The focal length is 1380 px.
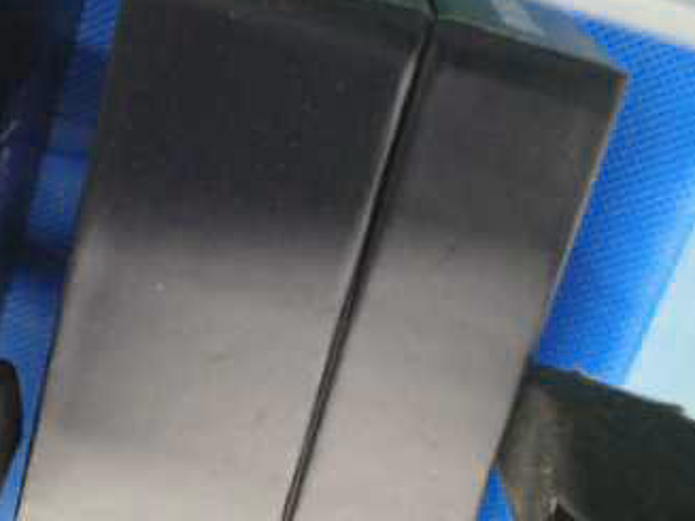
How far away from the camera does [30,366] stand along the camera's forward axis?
0.784 feet

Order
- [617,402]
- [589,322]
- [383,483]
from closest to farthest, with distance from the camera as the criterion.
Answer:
[617,402] → [383,483] → [589,322]

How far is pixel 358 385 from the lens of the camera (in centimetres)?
14.9

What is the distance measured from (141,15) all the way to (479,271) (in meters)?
0.04

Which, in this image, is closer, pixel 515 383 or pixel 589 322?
pixel 515 383

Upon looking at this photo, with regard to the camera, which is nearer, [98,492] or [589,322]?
[98,492]

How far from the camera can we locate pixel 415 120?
0.14 metres

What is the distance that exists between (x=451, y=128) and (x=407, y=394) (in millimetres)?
30

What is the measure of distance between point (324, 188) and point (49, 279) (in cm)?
10.6

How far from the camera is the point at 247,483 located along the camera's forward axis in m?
0.15

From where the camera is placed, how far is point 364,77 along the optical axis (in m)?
0.14

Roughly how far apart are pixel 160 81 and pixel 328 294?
1.11 inches

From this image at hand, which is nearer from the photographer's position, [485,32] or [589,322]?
[485,32]

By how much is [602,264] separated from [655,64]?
32 millimetres

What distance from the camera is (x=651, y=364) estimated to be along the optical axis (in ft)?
0.74

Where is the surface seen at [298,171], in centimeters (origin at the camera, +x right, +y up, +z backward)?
(-0.5, 0.9, -14.0)

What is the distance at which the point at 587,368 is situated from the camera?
230mm

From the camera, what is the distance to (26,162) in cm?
21.4

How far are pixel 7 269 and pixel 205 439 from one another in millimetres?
89

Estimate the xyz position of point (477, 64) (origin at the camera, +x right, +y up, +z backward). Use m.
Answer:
(0.013, 0.019, -0.138)

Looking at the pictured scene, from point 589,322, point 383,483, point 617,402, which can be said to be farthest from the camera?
point 589,322

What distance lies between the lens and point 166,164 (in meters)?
0.14

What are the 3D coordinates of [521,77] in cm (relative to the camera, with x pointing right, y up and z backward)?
(1.7, 1.8, -13.9)
